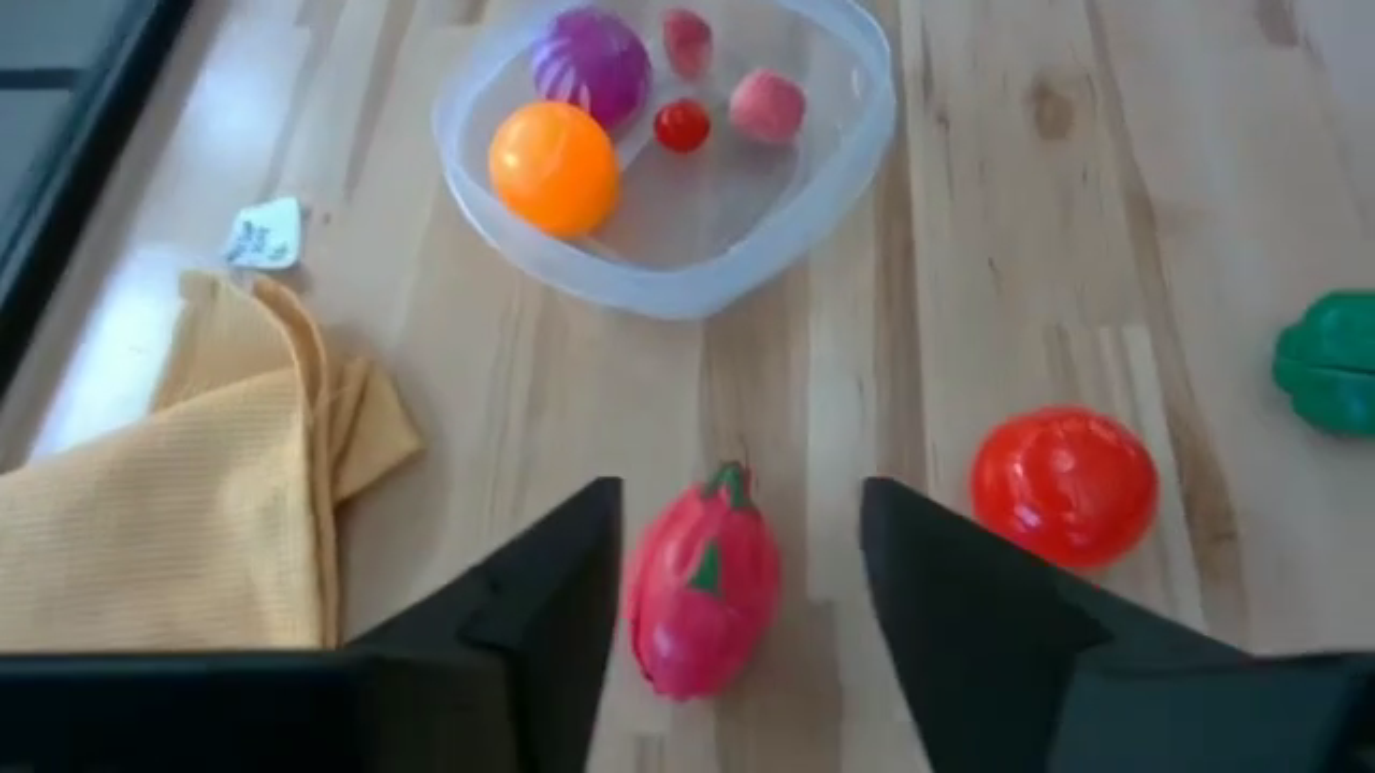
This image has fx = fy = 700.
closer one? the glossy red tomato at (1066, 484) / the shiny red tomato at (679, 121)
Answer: That's the glossy red tomato.
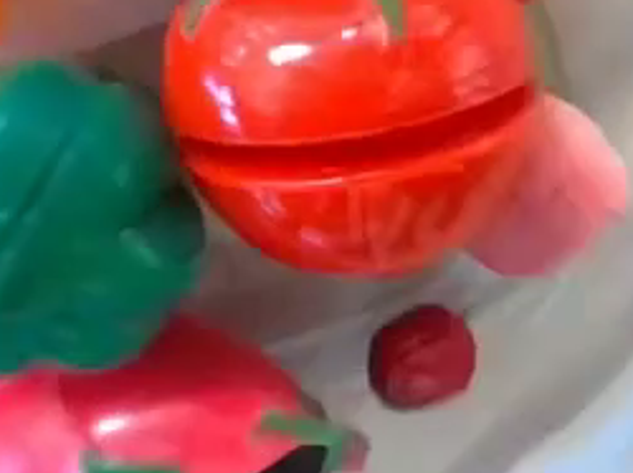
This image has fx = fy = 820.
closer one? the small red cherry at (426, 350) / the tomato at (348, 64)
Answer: That's the tomato.
